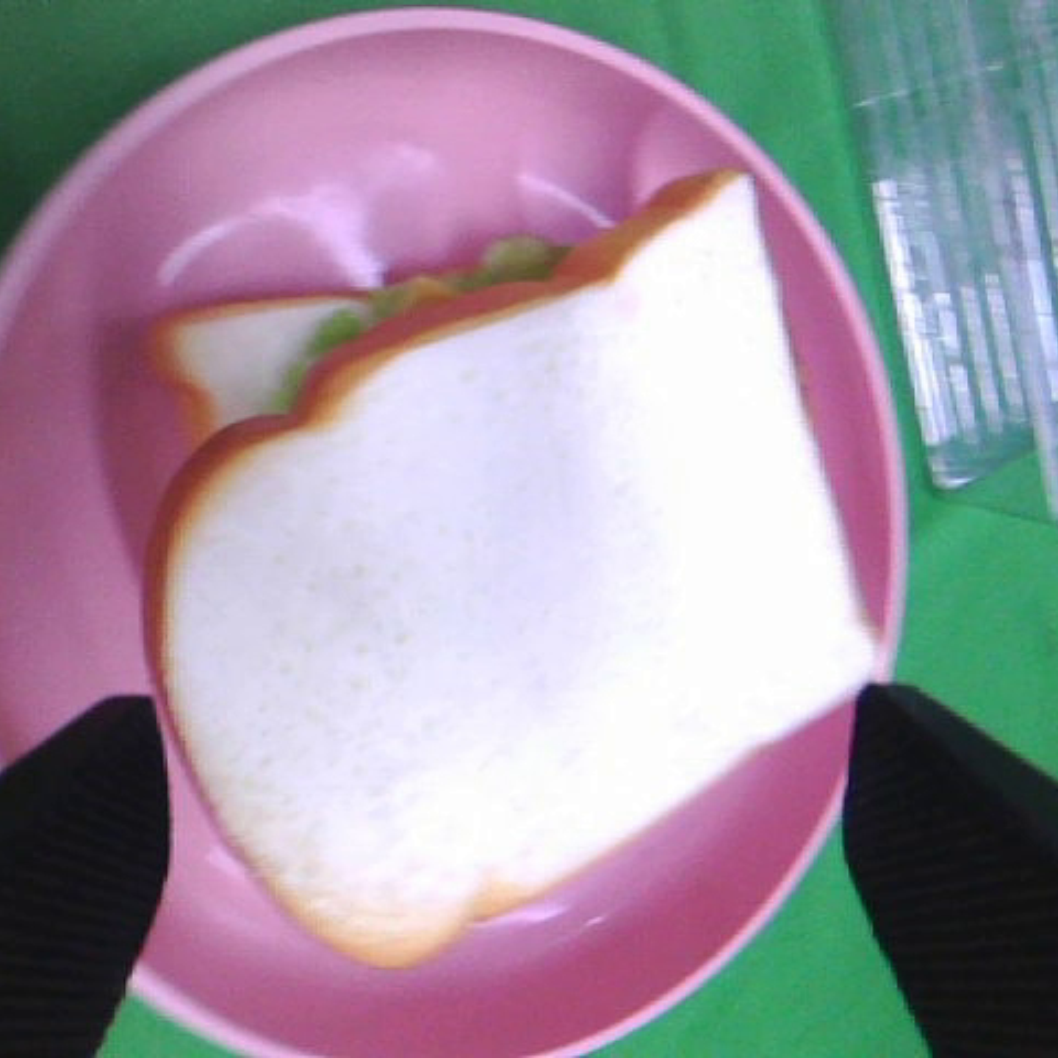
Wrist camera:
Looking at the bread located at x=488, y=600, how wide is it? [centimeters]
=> roughly 12.2 centimeters
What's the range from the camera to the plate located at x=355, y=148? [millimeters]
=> roughly 211 millimeters
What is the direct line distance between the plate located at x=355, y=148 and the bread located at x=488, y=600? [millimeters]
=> roughly 93 millimeters
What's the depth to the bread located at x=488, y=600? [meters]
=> roughly 0.179 meters
